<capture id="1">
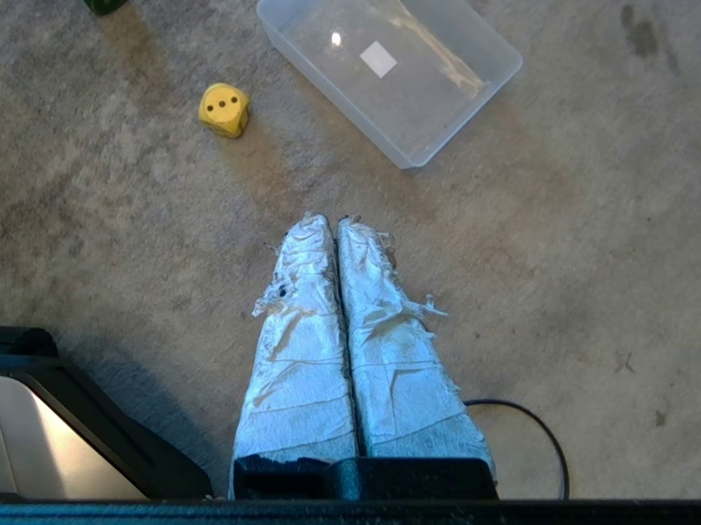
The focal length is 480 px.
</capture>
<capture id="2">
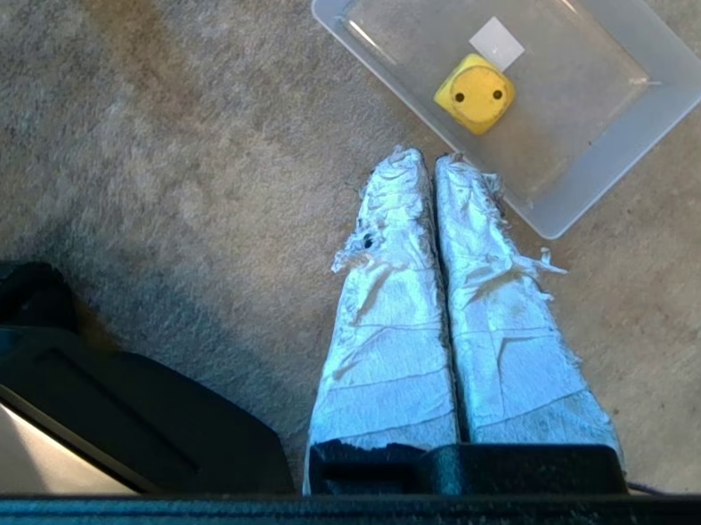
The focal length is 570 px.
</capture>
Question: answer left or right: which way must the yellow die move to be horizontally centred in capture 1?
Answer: right

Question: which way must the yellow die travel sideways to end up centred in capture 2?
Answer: left

